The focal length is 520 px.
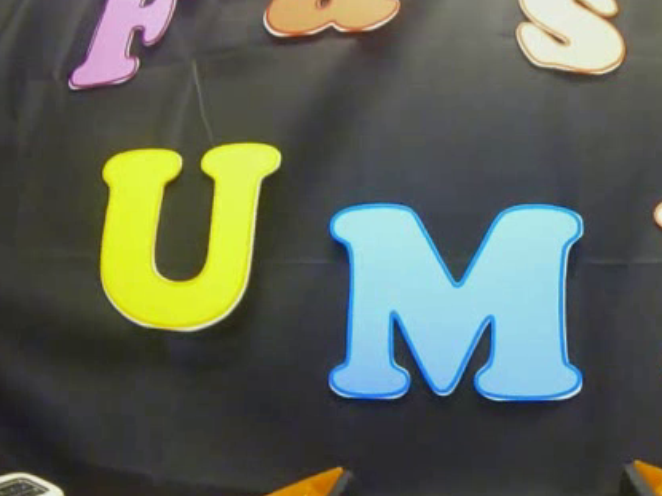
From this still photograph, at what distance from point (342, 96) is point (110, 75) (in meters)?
0.434

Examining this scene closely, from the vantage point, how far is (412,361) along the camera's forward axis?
2.037ft

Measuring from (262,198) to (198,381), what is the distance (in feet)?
0.990

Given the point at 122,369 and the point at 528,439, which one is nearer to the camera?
the point at 528,439

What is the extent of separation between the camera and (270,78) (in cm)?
73.8

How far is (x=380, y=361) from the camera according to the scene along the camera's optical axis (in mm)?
629

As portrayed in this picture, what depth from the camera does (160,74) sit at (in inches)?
31.19

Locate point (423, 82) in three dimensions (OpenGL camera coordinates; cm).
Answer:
(12.0, 26.7, -68.5)

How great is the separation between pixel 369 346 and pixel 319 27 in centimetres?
53.7

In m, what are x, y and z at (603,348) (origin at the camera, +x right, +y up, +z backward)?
(0.331, -0.144, -0.557)

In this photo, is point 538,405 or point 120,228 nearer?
point 538,405

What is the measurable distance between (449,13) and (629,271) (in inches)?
20.21

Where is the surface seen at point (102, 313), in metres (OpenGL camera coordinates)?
(-0.364, -0.108, -0.739)

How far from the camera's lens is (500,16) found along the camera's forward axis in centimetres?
68.2

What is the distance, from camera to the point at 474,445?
57.9 cm

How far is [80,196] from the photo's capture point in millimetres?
783

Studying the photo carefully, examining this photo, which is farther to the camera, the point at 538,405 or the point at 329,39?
the point at 329,39

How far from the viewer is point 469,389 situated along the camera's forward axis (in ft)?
1.947

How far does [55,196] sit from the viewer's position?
0.800 metres

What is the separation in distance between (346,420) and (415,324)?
169 mm

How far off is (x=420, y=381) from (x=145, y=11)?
2.793ft
